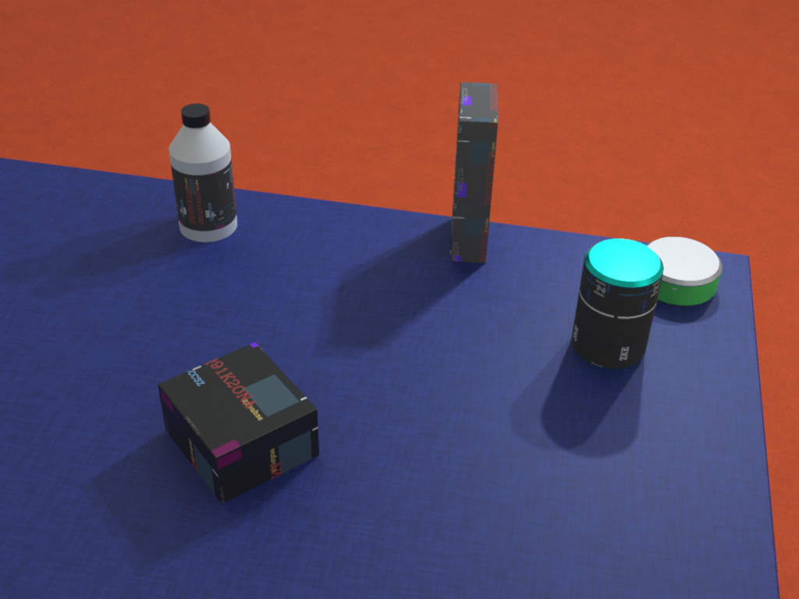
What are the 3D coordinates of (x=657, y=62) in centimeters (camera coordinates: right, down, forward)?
(79.8, -73.5, 327.5)

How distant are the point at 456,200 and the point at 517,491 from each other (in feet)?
1.116

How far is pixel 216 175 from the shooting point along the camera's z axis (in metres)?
1.139

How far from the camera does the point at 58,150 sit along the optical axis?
110.44 inches

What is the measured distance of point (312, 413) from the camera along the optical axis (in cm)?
90.5

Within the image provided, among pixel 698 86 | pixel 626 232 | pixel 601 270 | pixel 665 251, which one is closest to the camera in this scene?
pixel 601 270

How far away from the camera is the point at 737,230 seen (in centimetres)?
258.1

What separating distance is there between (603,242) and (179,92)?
2282mm

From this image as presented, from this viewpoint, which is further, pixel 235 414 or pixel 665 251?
pixel 665 251

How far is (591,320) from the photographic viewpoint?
1.007m

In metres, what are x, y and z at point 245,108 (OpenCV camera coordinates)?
(-0.437, -0.544, 3.003)

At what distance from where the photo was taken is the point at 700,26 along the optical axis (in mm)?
3478

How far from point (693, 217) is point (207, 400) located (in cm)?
195.2

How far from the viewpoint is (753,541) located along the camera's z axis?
0.877m

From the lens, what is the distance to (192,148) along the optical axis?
1121mm

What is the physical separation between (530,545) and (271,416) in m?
0.241

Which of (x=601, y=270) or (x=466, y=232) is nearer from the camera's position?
(x=601, y=270)
